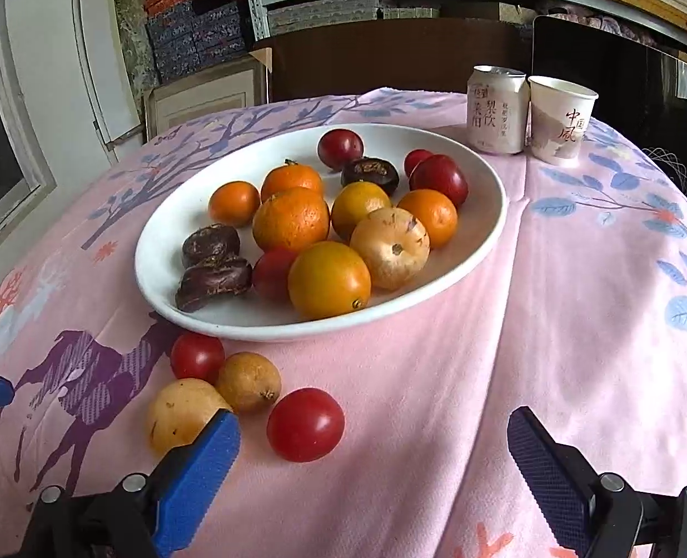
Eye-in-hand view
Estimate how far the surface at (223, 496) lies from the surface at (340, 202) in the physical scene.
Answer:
Somewhere around 165 millimetres.
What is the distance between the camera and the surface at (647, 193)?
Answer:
It's roughly 222 millimetres from the lens.
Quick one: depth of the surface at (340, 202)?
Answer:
I'd estimate 196 millimetres.
